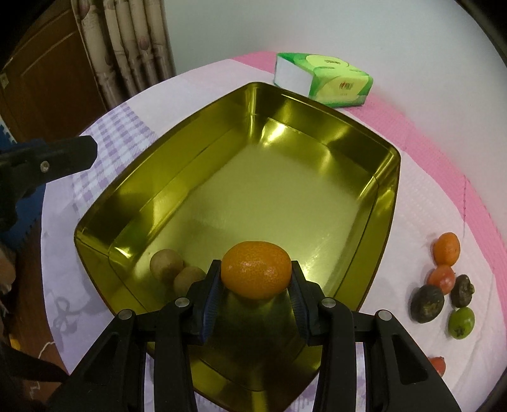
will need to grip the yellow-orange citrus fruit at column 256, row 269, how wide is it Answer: 4 centimetres
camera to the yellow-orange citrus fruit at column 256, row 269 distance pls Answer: 10 centimetres
